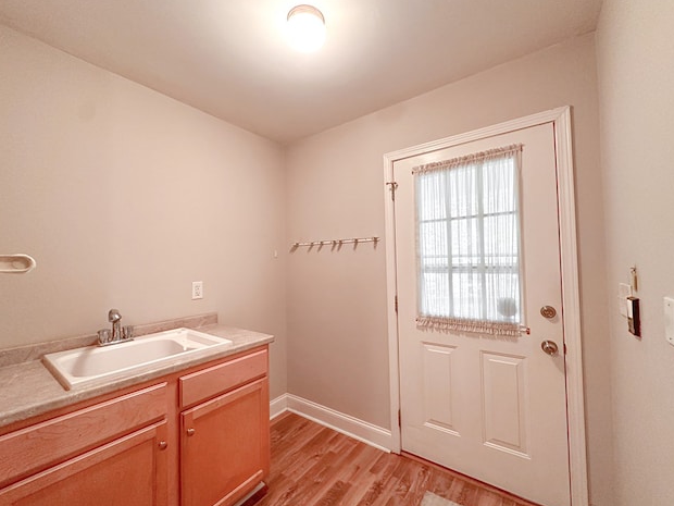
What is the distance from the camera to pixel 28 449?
0.92 m

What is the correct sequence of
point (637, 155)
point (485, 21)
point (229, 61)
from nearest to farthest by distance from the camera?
point (637, 155) < point (485, 21) < point (229, 61)

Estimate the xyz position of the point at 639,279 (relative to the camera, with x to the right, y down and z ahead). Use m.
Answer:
(1.02, 0.09, 0.95)

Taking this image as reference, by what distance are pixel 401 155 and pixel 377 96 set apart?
430 mm

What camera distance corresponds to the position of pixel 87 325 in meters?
1.59

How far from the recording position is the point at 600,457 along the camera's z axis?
1.38 m

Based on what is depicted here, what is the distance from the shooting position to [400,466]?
188cm

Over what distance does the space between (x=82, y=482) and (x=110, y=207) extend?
134cm

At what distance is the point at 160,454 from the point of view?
4.02 feet

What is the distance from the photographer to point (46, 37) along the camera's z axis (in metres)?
1.45

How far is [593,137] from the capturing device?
55.9 inches

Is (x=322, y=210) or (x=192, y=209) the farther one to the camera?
(x=322, y=210)

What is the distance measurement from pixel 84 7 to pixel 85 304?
1.42m

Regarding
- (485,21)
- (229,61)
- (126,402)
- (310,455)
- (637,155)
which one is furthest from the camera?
(310,455)

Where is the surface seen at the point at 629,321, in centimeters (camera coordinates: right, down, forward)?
(105, 25, 102)

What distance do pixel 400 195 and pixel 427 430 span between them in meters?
1.60

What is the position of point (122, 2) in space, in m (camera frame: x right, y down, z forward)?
(-0.93, -1.09, 1.26)

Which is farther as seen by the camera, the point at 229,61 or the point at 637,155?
the point at 229,61

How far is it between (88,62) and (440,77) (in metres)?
2.05

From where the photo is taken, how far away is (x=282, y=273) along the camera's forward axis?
273 cm

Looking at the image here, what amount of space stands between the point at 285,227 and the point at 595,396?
7.99 ft

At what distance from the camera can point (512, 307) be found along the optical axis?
1608mm

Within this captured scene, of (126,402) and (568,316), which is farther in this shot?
(568,316)
